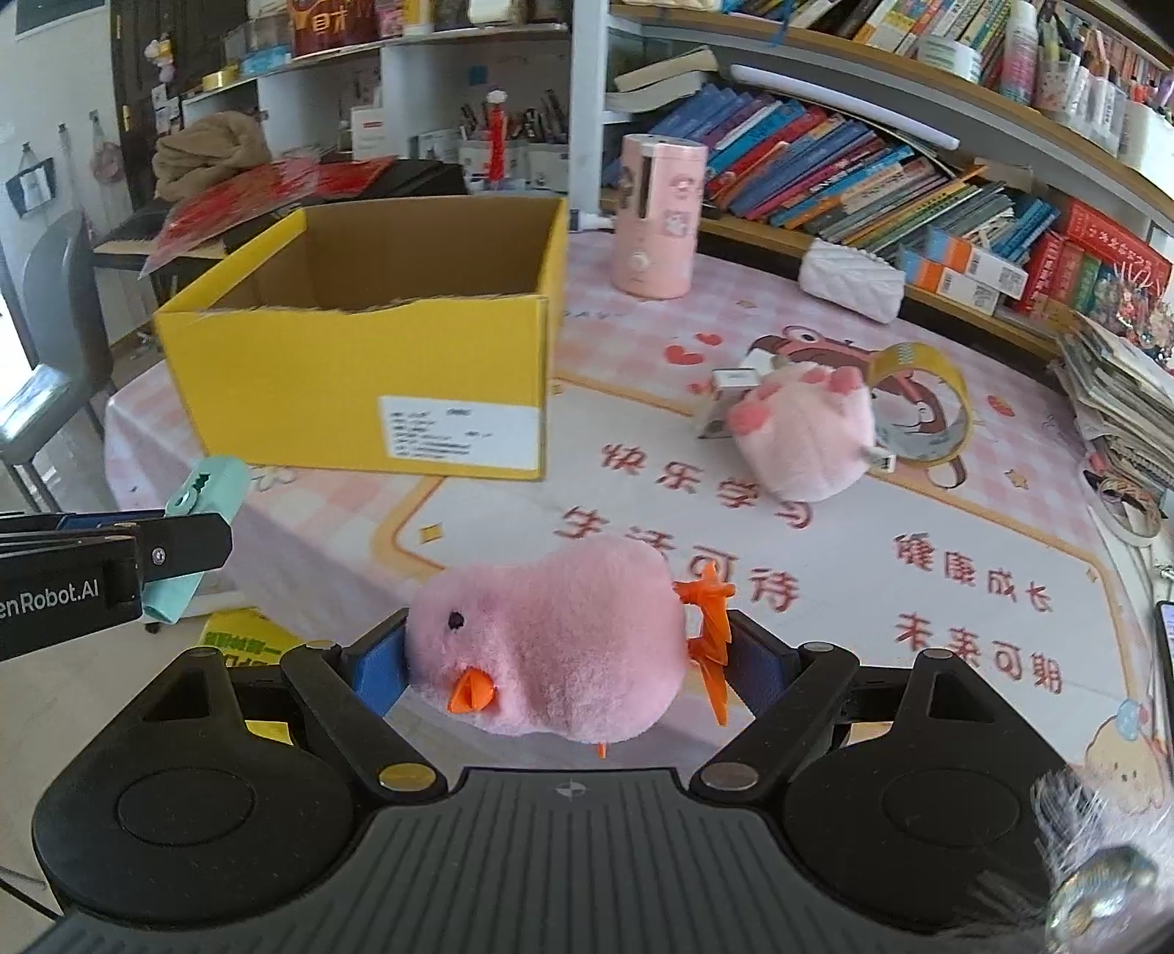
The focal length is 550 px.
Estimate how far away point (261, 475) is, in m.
0.320
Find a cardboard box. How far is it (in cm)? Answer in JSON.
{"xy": [389, 332], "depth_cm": 25.7}
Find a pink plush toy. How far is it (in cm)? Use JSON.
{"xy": [569, 643], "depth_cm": 10.9}
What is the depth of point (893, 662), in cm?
23.8
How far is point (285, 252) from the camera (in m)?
0.384
